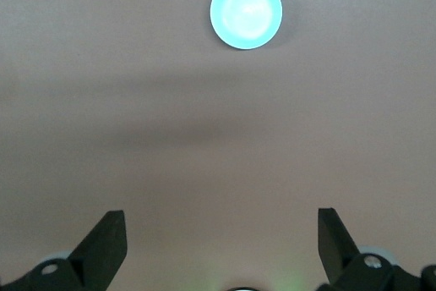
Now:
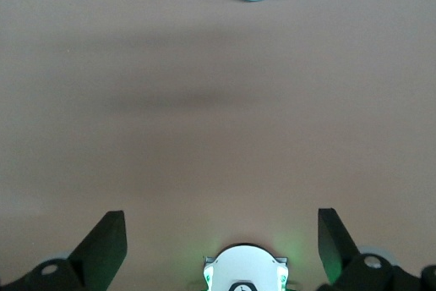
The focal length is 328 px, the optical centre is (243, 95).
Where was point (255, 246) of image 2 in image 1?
[254, 290]
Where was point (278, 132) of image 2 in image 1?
[273, 172]
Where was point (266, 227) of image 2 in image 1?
[264, 270]
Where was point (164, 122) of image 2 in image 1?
[163, 164]
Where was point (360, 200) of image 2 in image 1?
[357, 239]
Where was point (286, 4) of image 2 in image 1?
[276, 52]
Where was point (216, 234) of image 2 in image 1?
[214, 278]
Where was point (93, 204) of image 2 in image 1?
hidden
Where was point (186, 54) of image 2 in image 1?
[184, 99]
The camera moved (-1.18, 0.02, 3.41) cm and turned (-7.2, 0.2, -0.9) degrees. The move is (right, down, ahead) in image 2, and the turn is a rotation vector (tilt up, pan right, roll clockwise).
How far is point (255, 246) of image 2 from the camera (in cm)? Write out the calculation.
Match in image 1: (254, 290)
Lens distortion: small
Without the rotation = (254, 290) rotated by (7.2, -0.2, 0.9) degrees = (250, 238)
Disparity in y = 238 - 246 = -8 px, too small to triangulate
Estimated depth ~ 70.5 cm
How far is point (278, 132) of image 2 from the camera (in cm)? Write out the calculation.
Match in image 1: (273, 172)
Lens distortion: small
Without the rotation = (273, 172) rotated by (7.2, -0.2, 0.9) degrees = (270, 130)
Disparity in x = 270 - 278 = -8 px, too small to triangulate
Estimated depth ~ 61.7 cm
